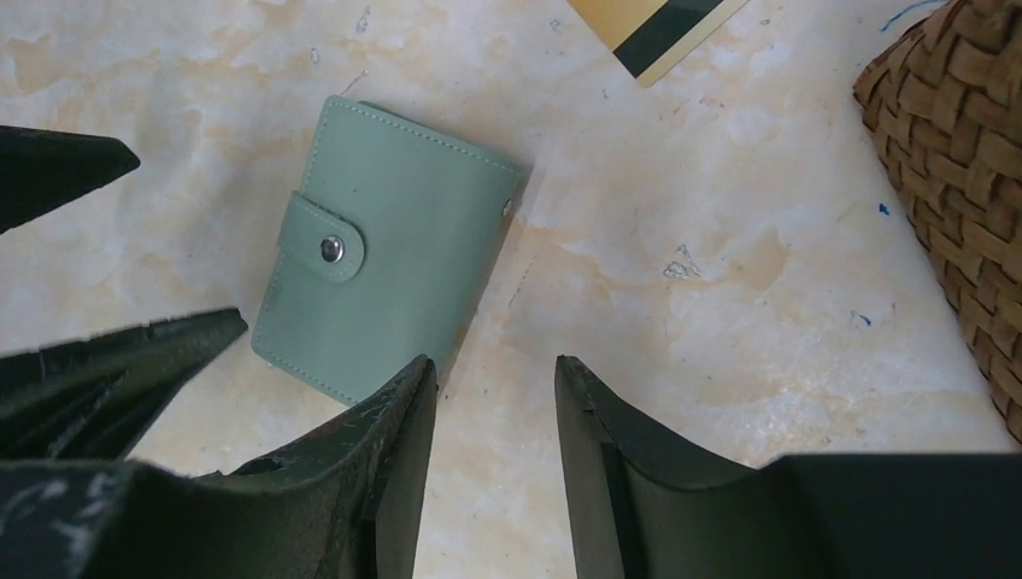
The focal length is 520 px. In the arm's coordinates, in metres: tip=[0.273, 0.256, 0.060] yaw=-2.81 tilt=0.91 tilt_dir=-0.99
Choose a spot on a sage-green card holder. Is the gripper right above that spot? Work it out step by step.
Sage-green card holder: pixel (388, 240)
Spot straight below the gripper: (536, 349)
Offset right in the image: about -0.049 m
Offset up in the image: about 0.039 m
Image right, in the arm's axes = (cos(yaw), sin(yaw)) = (cos(-2.81), sin(-2.81)) = (-0.946, -0.326)
Image up, in the arm's axes = (-sin(yaw), cos(yaw)) = (0.326, -0.946)
Move = offset right * image right + offset up * image up = -0.049 * (-0.946, -0.326) + 0.039 * (0.326, -0.946) = (0.059, -0.021) m
Goal = tip + move = (0.273, 0.256) + (0.059, -0.021) = (0.332, 0.235) m
Length of the move = sqrt(0.059^2 + (-0.021)^2) = 0.063 m
Lined up (within 0.02 m)? 0.063 >= 0.02, so no
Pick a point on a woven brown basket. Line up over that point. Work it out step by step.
Woven brown basket: pixel (938, 97)
Spot straight below the gripper: (536, 349)
Offset right in the image: about 0.105 m
Offset up in the image: about 0.065 m
Image right, in the arm's axes = (cos(yaw), sin(yaw)) = (cos(-2.81), sin(-2.81)) = (-0.946, -0.326)
Image up, in the arm's axes = (-sin(yaw), cos(yaw)) = (0.326, -0.946)
Move = offset right * image right + offset up * image up = 0.105 * (-0.946, -0.326) + 0.065 * (0.326, -0.946) = (-0.078, -0.096) m
Goal = tip + move = (0.273, 0.256) + (-0.078, -0.096) = (0.195, 0.160) m
Length of the move = sqrt((-0.078)^2 + (-0.096)^2) = 0.124 m
Already lined up (within 0.02 m)? 0.124 >= 0.02, so no
